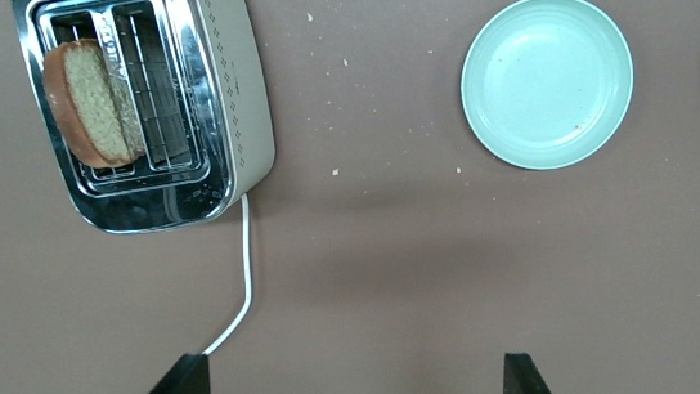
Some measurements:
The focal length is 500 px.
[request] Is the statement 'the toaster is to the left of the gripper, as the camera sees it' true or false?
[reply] True.
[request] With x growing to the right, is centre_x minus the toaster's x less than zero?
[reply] No.
